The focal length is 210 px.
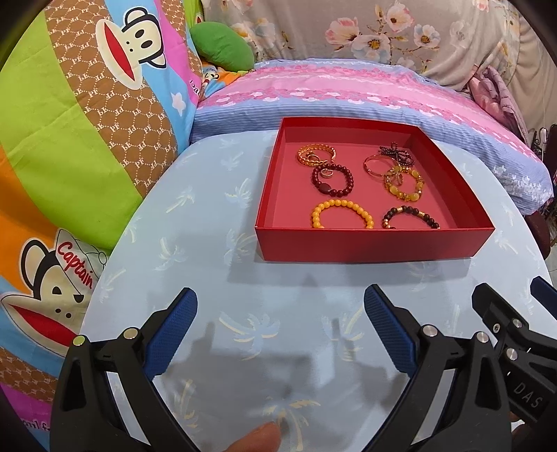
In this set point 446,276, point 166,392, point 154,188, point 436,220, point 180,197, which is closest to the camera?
point 166,392

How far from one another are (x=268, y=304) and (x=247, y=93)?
0.55m

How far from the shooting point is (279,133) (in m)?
0.28

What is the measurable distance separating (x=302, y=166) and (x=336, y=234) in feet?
0.55

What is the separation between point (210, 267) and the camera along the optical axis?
0.668ft

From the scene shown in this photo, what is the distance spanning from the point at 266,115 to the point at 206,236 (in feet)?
1.06

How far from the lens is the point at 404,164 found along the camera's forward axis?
28.0cm

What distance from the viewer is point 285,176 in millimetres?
286

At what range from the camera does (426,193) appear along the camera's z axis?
0.24 metres

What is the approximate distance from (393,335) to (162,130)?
427 millimetres

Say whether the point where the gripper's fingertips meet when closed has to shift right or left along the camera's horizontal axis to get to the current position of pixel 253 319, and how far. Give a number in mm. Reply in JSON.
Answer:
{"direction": "left", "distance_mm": 21}

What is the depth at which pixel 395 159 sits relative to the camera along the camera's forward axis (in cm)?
29.7

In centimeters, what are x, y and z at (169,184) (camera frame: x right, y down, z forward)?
(-17.8, -6.7, 31.2)

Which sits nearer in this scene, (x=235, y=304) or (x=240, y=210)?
(x=235, y=304)

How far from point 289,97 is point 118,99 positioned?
14.50 inches

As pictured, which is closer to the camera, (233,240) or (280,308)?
(280,308)

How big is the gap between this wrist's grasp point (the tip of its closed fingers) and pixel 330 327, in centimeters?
6.9

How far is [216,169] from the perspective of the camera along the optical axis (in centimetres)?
32.3

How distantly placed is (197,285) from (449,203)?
31.9cm

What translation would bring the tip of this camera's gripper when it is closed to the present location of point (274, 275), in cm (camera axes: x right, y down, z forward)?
(-0.4, 1.1, 6.2)

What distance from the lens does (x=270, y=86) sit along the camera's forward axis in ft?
1.75

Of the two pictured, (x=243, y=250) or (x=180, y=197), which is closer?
(x=243, y=250)

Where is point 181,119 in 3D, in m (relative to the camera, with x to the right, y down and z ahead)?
(-0.208, -0.227, 0.385)

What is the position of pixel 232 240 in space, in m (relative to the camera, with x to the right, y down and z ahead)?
(-0.049, 0.015, 0.224)

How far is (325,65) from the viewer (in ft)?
2.56

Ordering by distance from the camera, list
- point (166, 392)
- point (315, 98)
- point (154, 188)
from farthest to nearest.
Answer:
point (315, 98)
point (154, 188)
point (166, 392)

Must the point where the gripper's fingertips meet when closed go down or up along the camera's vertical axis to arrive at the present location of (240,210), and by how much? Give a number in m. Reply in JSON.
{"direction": "up", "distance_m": 0.053}
